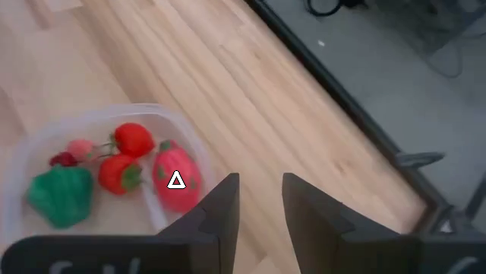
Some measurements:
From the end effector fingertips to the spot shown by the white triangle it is 155 millimeters.
